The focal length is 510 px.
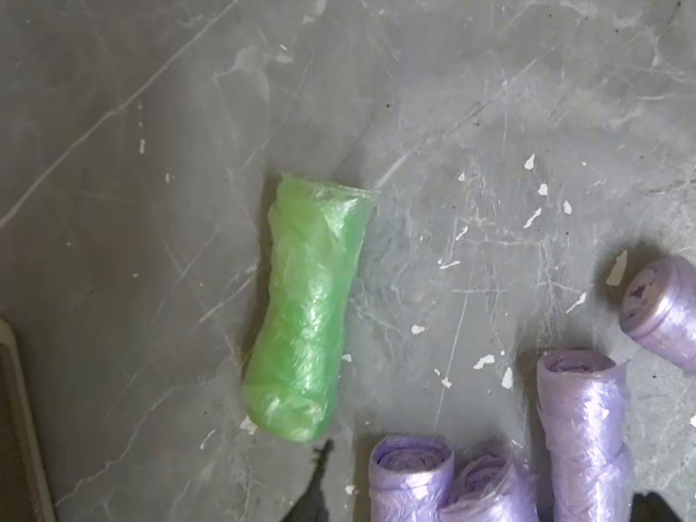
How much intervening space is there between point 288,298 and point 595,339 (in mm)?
136

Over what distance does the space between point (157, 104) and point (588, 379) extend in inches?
8.45

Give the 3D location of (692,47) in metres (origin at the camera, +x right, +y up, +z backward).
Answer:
(0.142, 0.083, -0.182)

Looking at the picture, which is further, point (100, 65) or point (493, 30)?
point (100, 65)

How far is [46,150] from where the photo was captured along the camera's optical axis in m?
0.266

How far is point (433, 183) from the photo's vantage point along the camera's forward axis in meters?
0.223

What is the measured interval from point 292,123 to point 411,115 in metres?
0.053

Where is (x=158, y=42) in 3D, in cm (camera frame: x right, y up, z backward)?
(-7.7, 8.9, -24.1)

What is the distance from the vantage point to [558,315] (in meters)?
0.220

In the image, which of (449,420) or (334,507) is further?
(334,507)

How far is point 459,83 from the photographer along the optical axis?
0.691 feet

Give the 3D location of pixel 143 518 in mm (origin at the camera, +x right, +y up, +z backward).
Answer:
(-97, -121, -298)

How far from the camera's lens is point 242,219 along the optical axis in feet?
0.818

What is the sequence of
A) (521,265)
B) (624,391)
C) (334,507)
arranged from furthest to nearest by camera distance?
(334,507), (521,265), (624,391)

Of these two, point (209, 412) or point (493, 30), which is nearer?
point (493, 30)

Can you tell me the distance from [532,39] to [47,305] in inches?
9.94

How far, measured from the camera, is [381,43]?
0.216m

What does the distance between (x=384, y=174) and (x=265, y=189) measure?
2.13 inches

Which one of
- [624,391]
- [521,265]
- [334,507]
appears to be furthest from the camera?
[334,507]

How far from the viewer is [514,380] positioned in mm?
232

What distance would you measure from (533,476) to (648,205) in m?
0.133

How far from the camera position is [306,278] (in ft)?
0.678

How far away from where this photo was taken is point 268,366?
22.8 cm
